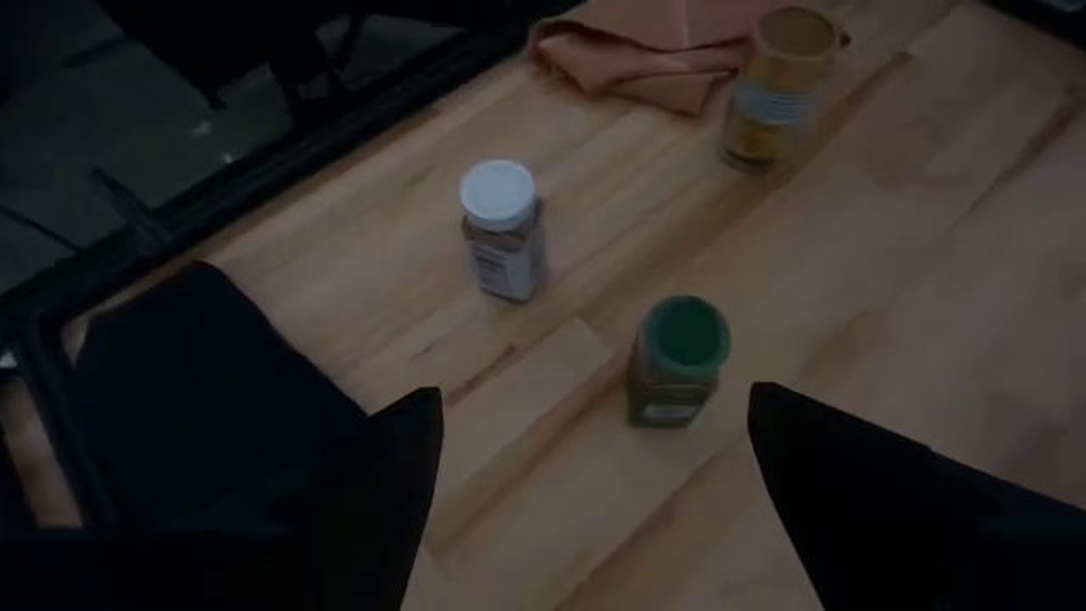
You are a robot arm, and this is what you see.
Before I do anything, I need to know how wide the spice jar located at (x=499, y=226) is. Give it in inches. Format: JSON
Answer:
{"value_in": 2}
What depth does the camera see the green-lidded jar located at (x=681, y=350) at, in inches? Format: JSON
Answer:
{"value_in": 11}
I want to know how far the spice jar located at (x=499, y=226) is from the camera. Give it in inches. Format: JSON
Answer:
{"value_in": 13}
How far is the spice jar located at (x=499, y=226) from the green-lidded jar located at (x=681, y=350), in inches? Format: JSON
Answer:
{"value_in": 5}
